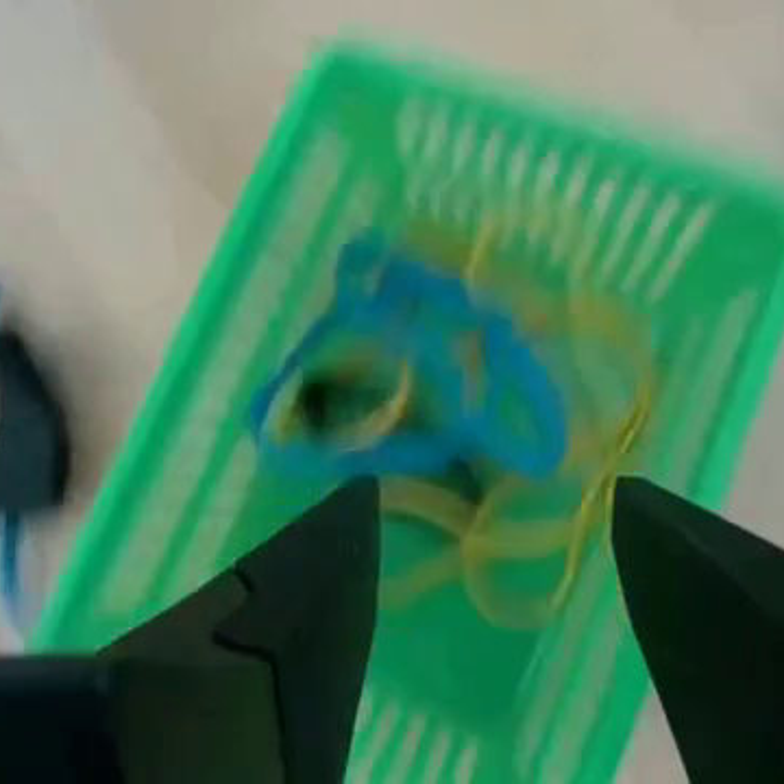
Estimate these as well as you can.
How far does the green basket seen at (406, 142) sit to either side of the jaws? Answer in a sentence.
The sideways correction needed to align the end effector with the green basket is 1.9 cm left.
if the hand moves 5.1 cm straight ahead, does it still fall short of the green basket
Yes.
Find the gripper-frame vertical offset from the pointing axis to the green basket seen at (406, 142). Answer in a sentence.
The TCP, moving up or down in gripper coordinates to center on the green basket seen at (406, 142), needs to go 5.1 cm up.
